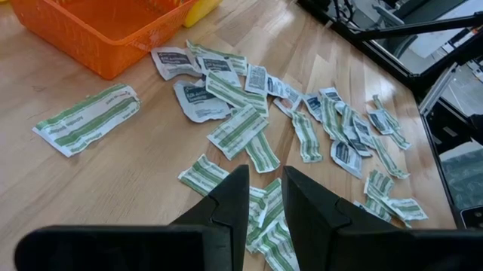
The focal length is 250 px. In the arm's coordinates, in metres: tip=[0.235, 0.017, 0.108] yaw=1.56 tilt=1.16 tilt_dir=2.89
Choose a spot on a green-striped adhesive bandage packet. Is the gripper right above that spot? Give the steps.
Green-striped adhesive bandage packet: pixel (84, 123)
Where the gripper would land: (184, 252)
Gap right in the image ~ -0.102 m
Gap up in the image ~ 0.084 m
Image right, in the arm's axes = (cos(yaw), sin(yaw)) = (cos(1.56), sin(1.56)) = (0.011, 1.000)
Image up, in the arm's axes = (-sin(yaw), cos(yaw)) = (-1.000, 0.011)
Move = gap right * image right + gap up * image up = -0.102 * (0.011, 1.000) + 0.084 * (-1.000, 0.011) = (-0.085, -0.101) m
Goal = tip + move = (0.235, 0.017) + (-0.085, -0.101) = (0.150, -0.084) m
Length of the move = sqrt((-0.085)**2 + (-0.101)**2) = 0.132 m
Lined up (within 0.02 m)? 0.132 >= 0.02, so no
